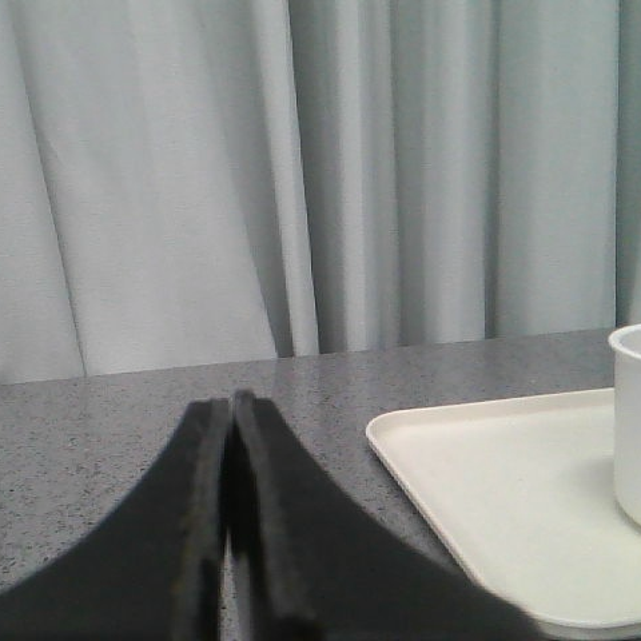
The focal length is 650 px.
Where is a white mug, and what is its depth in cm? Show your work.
Position in the image: (633, 343)
Endpoints: (632, 326), (632, 517)
Apparent size = 517 - 326 = 191 px
Physical size ≈ 9.3 cm
Depth = focal length × physical size / apparent size = 650 × 9.3 / 191 = 31.6 cm
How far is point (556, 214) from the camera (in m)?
0.666
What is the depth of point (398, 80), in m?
0.652
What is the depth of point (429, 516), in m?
0.324
